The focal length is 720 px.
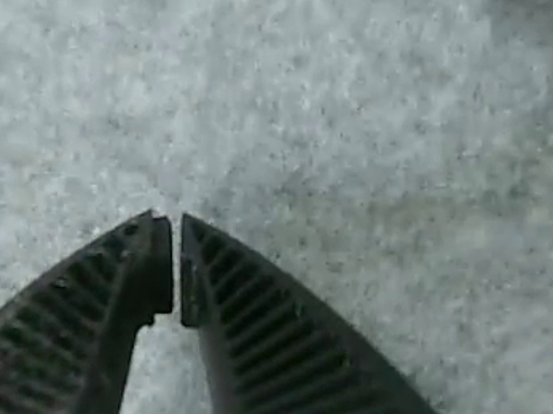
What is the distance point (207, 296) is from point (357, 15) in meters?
0.064

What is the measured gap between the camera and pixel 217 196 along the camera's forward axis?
13.8 cm

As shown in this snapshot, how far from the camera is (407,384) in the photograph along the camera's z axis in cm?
9.6

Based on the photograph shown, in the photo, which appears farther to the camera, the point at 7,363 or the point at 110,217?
the point at 110,217

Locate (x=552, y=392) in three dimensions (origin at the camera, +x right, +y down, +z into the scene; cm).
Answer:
(5.1, 3.4, 14.4)

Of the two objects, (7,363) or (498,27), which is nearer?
(7,363)

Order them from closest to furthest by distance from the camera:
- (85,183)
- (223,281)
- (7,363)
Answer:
(7,363)
(223,281)
(85,183)

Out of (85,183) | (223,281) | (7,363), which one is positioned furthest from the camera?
(85,183)

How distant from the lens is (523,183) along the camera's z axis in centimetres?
14.3

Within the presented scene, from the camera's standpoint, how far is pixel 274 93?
0.138m

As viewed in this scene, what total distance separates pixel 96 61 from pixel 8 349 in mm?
61

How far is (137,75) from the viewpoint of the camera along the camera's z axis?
136 millimetres

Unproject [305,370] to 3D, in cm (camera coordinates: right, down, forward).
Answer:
(0.4, 2.1, 9.9)

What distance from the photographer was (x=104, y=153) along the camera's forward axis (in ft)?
0.445

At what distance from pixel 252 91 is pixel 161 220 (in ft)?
0.099

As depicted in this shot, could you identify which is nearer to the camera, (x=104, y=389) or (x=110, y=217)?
(x=104, y=389)

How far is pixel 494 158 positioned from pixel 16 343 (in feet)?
0.304

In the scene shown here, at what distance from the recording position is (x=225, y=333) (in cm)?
10.4

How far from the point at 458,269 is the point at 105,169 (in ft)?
0.228

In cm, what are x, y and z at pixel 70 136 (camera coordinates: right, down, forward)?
(-3.9, -1.3, 13.5)

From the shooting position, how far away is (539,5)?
0.142 m

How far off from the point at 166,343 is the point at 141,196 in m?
0.028

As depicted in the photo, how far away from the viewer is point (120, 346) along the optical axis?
0.346ft
